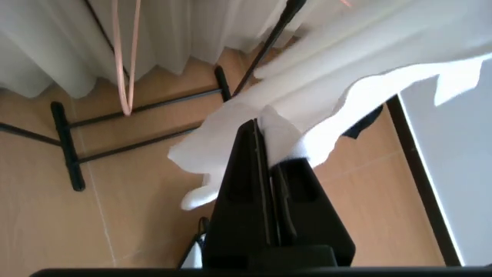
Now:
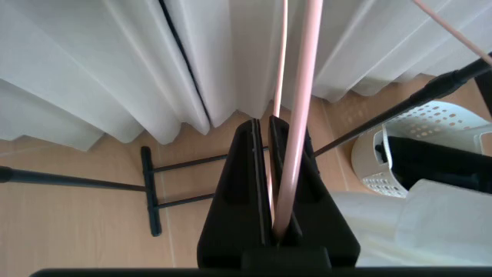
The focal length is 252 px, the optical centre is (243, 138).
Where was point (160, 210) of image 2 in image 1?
[81, 165]
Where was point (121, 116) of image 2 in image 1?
[18, 61]
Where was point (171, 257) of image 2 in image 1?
[98, 210]
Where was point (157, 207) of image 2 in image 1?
[78, 162]
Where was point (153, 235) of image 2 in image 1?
[75, 190]
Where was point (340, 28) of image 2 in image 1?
out of view
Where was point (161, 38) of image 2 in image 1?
out of view
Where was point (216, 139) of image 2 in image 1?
[135, 91]
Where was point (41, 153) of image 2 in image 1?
out of view
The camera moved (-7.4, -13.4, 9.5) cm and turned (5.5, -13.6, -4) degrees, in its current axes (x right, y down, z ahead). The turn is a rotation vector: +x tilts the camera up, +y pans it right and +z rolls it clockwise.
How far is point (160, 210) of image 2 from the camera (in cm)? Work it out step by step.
In image 1: (81, 165)
Lens distortion: small
With the camera's turn undone = (81, 165) rotated by (-5.5, 13.6, 4) degrees = (152, 177)
Shift in y = 177 - 210 = -33 px
Pixels from centre = 177 - 138 = 39 px
Depth = (focal length · move down - pixels from centre · move ahead) / shift = (252 · (-13.4) - 39 · 9.5) / (-33) = (-3376.8 - 370.5) / (-33) = -3747.3 / (-33) = 113.6 cm
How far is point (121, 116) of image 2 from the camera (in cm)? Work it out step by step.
In image 1: (18, 61)
Lens distortion: small
With the camera's turn undone = (18, 61) rotated by (-5.5, 13.6, 4) degrees = (116, 85)
Shift in y = 85 - 116 = -31 px
Pixels from centre = 85 - 138 = -53 px
Depth = (focal length · move down - pixels from centre · move ahead) / shift = (252 · (-13.4) - (-53) · 9.5) / (-31) = (-3376.8 - (-503.5)) / (-31) = -2873.3 / (-31) = 92.7 cm
